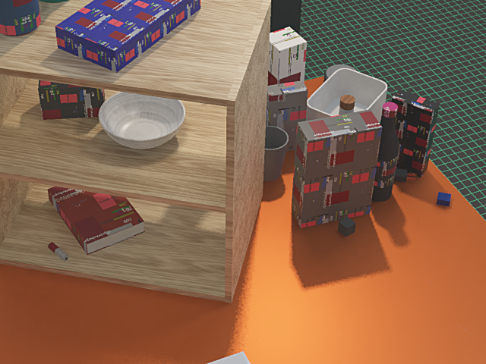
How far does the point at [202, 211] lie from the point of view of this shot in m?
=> I'd estimate 2.04 m.
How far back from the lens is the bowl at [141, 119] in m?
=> 1.88 m.
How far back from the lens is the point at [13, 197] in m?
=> Close to 1.98 m.
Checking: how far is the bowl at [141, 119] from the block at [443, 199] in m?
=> ~0.67 m
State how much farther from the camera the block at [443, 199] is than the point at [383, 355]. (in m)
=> Depth difference is 0.30 m.
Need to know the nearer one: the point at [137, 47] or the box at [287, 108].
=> The point at [137, 47] is closer.
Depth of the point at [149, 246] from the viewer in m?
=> I'd estimate 1.96 m.
